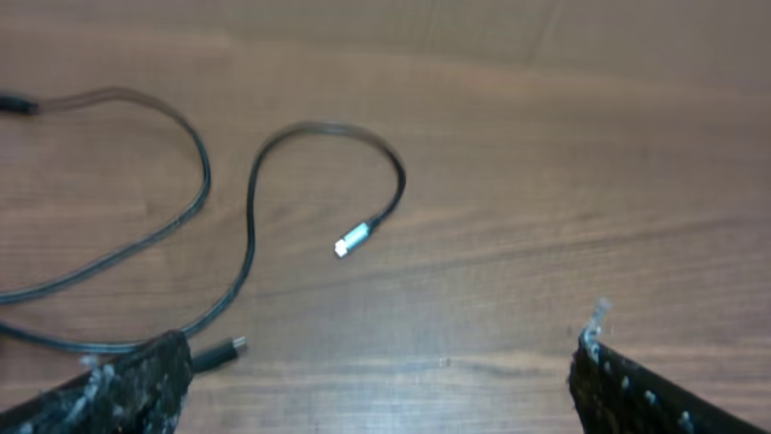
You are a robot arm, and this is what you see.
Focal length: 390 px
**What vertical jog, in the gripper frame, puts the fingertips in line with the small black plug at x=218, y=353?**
down: 94 mm

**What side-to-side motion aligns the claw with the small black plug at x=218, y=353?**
left: 95 mm

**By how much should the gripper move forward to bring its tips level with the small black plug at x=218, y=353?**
93 mm

